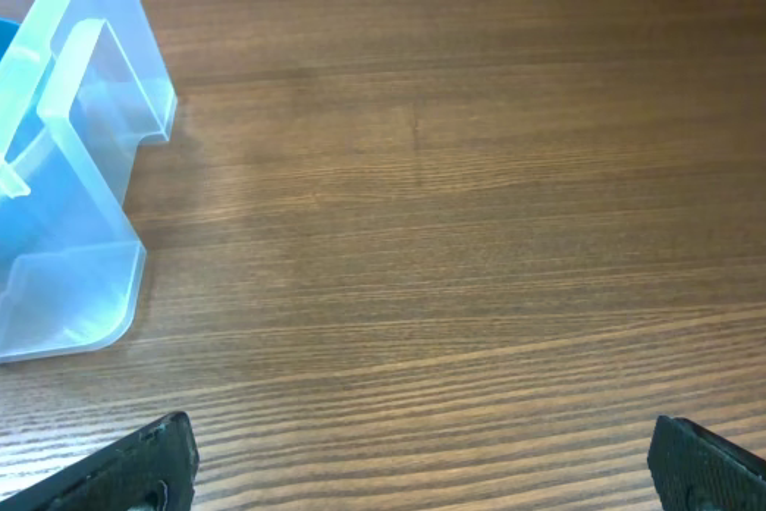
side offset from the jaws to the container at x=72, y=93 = left 0.18 metres
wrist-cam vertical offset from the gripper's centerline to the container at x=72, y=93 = up 0.05 metres
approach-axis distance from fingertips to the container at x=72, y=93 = 0.18 metres
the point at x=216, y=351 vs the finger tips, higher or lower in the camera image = higher
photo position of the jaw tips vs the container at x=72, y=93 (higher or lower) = lower
